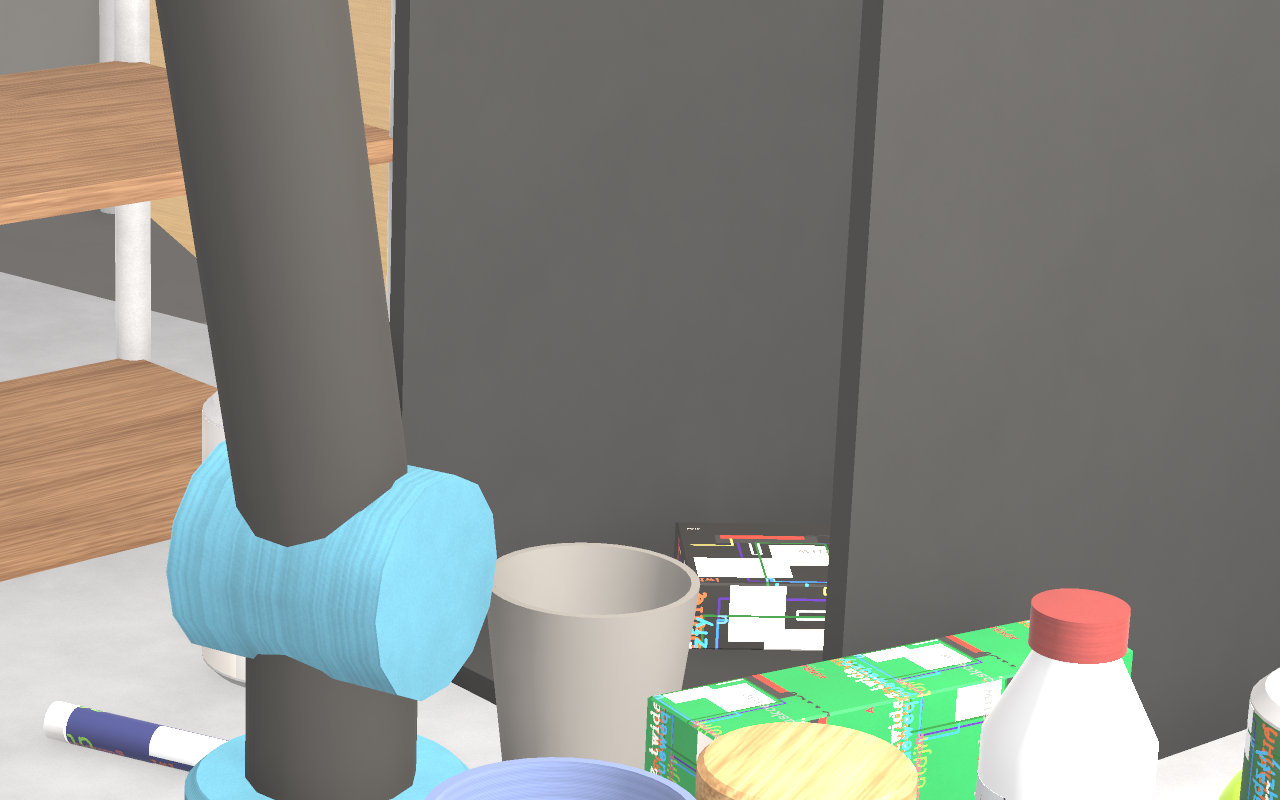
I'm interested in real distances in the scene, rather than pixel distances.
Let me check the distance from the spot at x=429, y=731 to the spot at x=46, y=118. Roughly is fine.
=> 398 millimetres
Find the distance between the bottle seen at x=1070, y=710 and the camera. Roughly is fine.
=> 947 millimetres
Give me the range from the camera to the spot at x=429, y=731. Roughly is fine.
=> 1199 millimetres
